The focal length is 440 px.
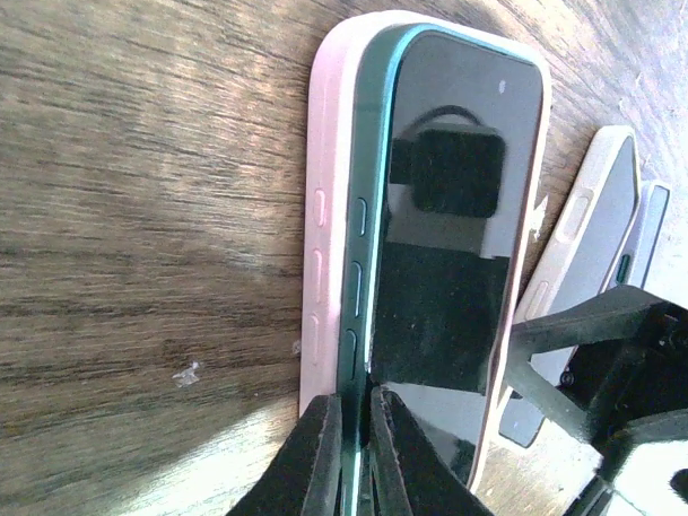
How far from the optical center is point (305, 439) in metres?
0.070

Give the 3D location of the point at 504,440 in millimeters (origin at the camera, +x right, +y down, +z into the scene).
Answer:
(70, 80, 191)

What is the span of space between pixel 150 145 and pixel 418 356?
0.073m

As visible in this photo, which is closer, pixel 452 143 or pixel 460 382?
pixel 452 143

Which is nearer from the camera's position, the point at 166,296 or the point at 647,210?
the point at 166,296

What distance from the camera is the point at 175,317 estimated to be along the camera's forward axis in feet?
0.252

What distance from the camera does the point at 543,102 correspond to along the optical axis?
0.384ft

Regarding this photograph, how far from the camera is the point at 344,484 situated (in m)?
0.098

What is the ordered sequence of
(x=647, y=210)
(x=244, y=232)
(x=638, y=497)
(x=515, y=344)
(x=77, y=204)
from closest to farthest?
(x=77, y=204) → (x=244, y=232) → (x=638, y=497) → (x=515, y=344) → (x=647, y=210)

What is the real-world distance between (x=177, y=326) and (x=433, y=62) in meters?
0.068

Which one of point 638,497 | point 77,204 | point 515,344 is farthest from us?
point 515,344

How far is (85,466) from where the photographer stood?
0.072 metres

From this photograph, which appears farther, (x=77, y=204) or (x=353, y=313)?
(x=353, y=313)

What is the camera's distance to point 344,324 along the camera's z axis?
0.294ft

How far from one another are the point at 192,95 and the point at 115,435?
5.8 centimetres

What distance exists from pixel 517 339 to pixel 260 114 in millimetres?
113

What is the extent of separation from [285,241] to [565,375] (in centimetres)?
15.2

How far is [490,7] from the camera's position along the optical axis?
4.62 inches

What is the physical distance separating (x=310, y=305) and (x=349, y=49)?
5.0 cm

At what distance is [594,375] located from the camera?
0.175 metres

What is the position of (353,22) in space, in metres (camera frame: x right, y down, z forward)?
(0.002, -0.043, 0.080)

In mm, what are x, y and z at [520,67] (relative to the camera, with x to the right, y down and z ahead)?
(43, -46, 105)

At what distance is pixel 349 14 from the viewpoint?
0.281 ft
